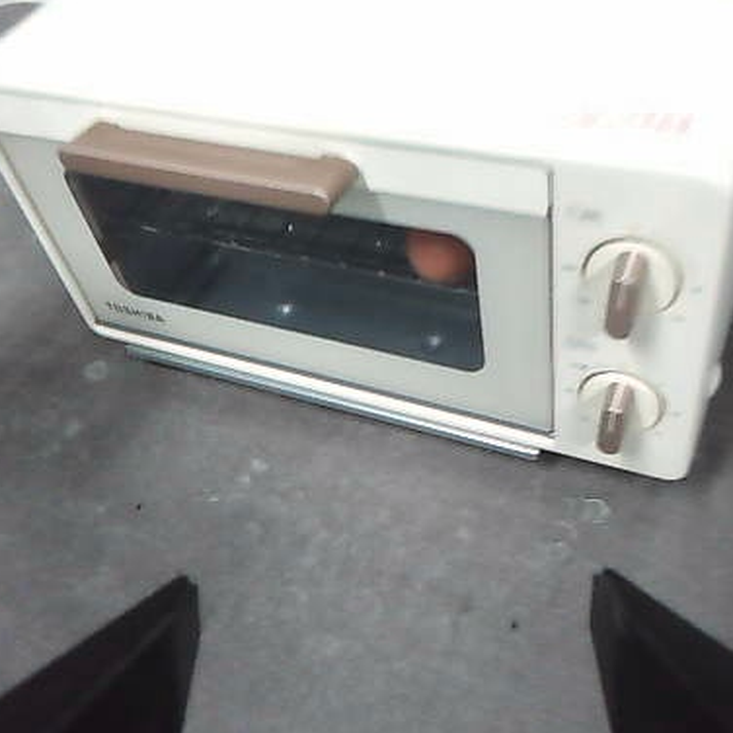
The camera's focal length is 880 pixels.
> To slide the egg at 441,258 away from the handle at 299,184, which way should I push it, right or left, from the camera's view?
right
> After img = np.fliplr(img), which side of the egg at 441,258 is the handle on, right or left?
right
